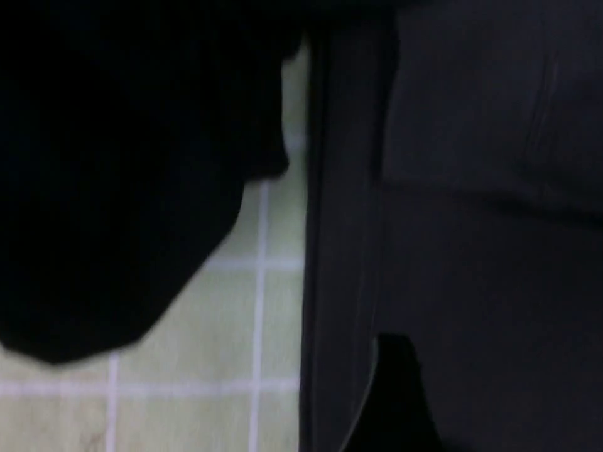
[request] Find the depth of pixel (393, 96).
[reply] 19.2 cm
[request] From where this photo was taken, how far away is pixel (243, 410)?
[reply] 19.3 cm
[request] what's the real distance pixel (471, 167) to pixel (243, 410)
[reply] 11.3 cm
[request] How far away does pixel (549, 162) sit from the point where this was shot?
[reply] 19.4 cm
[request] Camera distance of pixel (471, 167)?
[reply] 19.3 cm
